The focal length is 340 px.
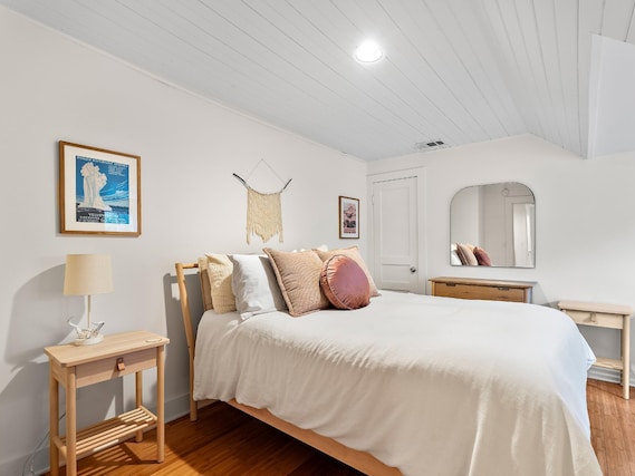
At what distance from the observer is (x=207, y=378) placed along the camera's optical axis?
2.20 m

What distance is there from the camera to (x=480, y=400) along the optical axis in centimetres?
120

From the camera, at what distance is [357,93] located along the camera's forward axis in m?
2.49

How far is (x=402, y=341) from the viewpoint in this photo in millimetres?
1542

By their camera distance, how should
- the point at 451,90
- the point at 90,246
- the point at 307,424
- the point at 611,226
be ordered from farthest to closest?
the point at 611,226
the point at 451,90
the point at 90,246
the point at 307,424

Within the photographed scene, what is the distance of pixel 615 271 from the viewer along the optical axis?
9.43 feet

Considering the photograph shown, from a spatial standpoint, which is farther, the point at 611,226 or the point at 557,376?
the point at 611,226

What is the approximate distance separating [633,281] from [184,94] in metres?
3.96

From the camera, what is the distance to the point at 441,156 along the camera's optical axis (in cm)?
387

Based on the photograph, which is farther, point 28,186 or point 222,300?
point 222,300

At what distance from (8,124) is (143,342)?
1305mm

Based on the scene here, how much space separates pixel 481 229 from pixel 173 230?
304 cm

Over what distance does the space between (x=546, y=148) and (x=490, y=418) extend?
302 centimetres

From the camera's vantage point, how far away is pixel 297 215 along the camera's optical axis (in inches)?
135

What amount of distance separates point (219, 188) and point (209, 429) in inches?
67.8

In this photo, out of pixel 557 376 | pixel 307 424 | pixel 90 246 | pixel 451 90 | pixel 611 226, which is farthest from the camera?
pixel 611 226

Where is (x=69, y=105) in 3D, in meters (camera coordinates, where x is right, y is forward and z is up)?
(-1.40, 1.96, 0.75)

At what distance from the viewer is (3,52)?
1.75 meters

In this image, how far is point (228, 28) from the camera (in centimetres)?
176

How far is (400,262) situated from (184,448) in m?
2.99

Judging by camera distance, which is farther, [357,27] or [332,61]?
[332,61]

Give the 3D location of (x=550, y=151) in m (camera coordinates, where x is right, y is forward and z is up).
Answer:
(2.27, 3.19, 0.85)

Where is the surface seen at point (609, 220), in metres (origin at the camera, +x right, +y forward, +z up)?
(2.61, 2.91, 0.16)
